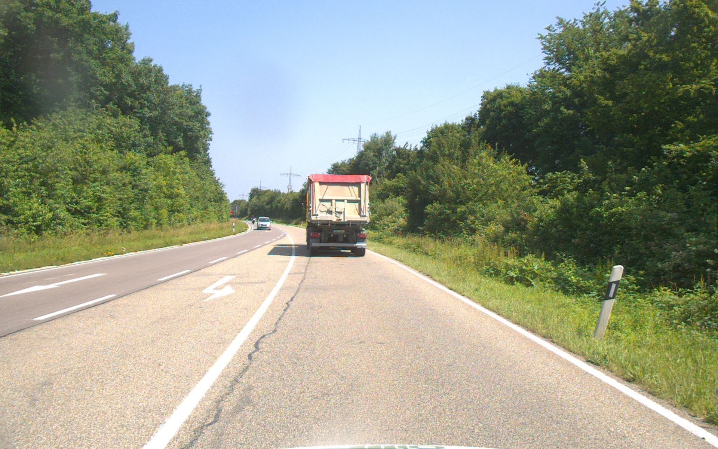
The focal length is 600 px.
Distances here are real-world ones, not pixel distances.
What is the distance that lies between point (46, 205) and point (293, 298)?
67.1 feet

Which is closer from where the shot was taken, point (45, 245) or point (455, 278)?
point (455, 278)

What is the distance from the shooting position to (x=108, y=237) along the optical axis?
28791 millimetres

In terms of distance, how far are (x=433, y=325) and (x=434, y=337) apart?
1.00 metres

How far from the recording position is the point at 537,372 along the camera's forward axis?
20.9ft

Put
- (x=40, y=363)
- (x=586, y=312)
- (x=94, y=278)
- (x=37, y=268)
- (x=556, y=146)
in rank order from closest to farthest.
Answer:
1. (x=40, y=363)
2. (x=586, y=312)
3. (x=94, y=278)
4. (x=37, y=268)
5. (x=556, y=146)

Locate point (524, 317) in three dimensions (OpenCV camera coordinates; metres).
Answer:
(2.53, 1.46, 9.60)

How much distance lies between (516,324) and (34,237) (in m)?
23.1

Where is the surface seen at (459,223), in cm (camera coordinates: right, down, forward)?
(568, 16, 3630)

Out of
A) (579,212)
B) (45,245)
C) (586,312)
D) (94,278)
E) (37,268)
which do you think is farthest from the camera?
(45,245)

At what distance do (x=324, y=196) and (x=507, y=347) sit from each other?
1793 centimetres

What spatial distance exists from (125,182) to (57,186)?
10244mm

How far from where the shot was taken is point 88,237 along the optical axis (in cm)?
2702

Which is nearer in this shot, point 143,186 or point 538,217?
point 538,217

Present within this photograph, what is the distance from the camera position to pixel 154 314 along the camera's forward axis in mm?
9666

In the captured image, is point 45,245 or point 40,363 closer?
point 40,363

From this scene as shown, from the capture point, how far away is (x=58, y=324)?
339 inches

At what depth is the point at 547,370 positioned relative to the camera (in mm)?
6440

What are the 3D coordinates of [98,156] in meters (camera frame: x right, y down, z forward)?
(-14.96, -3.42, 33.87)

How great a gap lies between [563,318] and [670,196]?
29.7 feet

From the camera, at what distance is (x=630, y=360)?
6554mm

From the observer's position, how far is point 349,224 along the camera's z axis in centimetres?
2489

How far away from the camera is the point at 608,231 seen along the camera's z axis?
59.0ft
